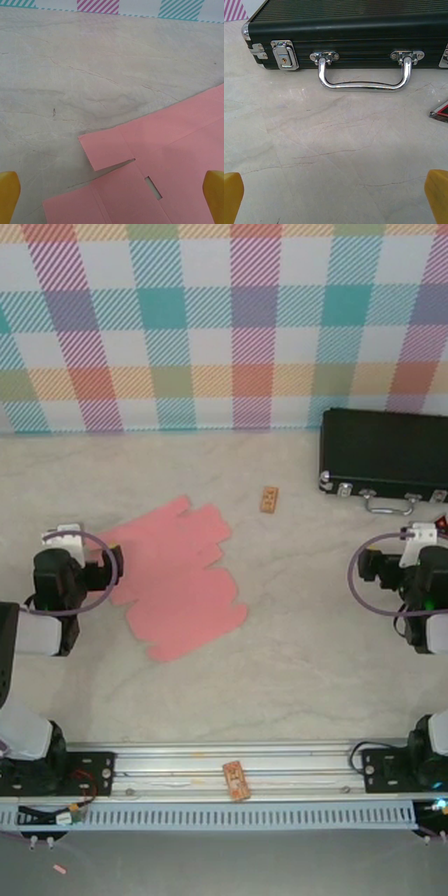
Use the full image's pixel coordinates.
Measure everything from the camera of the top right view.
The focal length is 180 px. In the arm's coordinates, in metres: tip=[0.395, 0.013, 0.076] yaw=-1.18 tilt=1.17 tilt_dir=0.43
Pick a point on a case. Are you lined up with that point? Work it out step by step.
Case: at (360, 27)
Where the gripper would land if lowered vertically: (341, 211)
Gap right in the image ≈ 0.030 m
Gap up in the image ≈ 0.157 m
Image right, in the arm's axes = (cos(yaw), sin(yaw)) = (cos(-1.18), sin(-1.18)) = (0.381, -0.925)
Image up, in the arm's axes = (-sin(yaw), cos(yaw)) = (0.925, 0.381)
Move = gap right × image right + gap up × image up = 0.030 × (0.381, -0.925) + 0.157 × (0.925, 0.381) = (0.157, 0.032) m
New position = tip + move = (0.395, 0.013) + (0.157, 0.032) = (0.552, 0.045) m
Distance to move = √(0.157² + 0.032²) = 0.160 m
Lined up (within 0.02 m)? 0.160 ≥ 0.02, so no
